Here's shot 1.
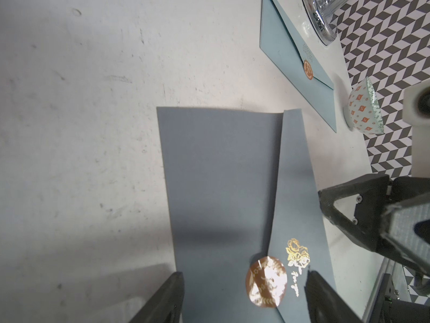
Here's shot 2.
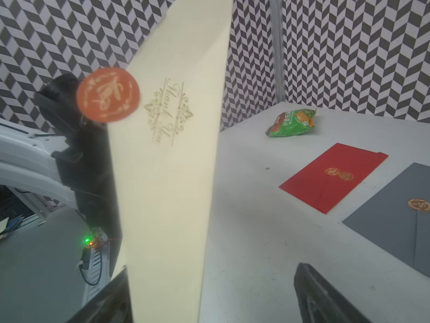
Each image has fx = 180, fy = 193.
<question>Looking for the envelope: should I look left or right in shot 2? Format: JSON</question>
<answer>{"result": "right"}</answer>
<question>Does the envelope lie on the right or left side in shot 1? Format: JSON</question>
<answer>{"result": "right"}</answer>
